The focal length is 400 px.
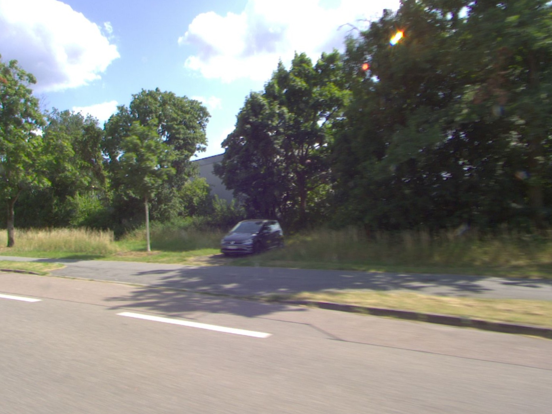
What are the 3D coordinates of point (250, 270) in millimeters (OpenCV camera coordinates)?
(-887, 2044, 13225)

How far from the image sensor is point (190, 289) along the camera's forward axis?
10.3m

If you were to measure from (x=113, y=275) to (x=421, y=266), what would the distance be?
1020 cm

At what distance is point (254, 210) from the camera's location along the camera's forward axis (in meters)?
33.2

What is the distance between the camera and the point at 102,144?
34.7 metres

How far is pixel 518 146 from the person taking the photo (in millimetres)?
15373

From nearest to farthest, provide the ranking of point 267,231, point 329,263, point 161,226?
1. point 329,263
2. point 267,231
3. point 161,226

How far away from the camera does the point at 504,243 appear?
1466cm

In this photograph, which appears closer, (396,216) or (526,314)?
(526,314)

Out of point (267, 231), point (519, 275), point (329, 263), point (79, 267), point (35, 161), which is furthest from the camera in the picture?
point (35, 161)

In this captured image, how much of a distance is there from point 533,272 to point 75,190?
51118 millimetres

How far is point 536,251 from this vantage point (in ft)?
41.8

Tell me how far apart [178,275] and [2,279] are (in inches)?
223

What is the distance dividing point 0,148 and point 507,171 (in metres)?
31.4

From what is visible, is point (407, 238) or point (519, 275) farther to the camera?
point (407, 238)

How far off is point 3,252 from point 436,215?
24.0m

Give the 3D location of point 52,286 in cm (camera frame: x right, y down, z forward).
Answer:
(-619, 213, 1045)

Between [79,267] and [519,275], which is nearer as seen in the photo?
[519,275]

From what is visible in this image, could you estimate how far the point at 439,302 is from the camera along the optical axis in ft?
25.2

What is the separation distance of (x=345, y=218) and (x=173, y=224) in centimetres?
1802

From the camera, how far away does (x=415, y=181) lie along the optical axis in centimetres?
1682

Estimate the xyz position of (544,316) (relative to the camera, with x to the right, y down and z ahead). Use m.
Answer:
(4.34, 1.72, 6.74)

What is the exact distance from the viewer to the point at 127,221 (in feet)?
113
